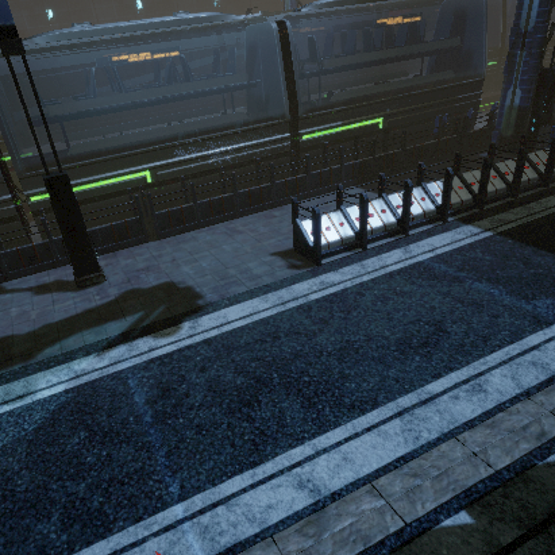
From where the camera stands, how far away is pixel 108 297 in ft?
29.4

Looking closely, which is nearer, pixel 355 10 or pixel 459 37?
pixel 459 37

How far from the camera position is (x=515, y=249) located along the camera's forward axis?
9503 mm

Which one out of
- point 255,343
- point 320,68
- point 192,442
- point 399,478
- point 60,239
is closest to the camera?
point 399,478

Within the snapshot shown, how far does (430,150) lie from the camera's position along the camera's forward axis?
15222 mm

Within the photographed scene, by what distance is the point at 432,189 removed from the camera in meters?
11.3

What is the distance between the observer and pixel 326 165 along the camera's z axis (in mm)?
14347

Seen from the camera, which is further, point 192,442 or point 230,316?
point 230,316

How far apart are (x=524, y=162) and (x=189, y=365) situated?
9.78 metres

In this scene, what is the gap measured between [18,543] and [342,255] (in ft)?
25.2

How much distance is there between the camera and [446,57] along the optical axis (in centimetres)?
1813

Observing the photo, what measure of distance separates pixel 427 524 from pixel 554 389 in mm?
2753

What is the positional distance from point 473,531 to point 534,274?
224 inches

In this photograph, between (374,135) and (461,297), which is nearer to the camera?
(461,297)

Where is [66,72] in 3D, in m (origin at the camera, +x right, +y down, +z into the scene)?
(-15.06, -14.50, 30.35)

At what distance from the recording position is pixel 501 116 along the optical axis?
15393mm

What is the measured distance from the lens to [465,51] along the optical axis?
685 inches

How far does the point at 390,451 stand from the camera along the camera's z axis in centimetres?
519

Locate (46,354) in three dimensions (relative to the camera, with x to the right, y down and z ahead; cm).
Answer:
(-414, 138, 730)

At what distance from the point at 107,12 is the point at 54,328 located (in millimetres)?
30781

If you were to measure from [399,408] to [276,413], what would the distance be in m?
1.62

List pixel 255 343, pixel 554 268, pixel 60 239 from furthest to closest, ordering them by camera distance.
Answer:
pixel 60 239, pixel 554 268, pixel 255 343

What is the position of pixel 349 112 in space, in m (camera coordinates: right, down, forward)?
(2.27, -5.35, 14.82)
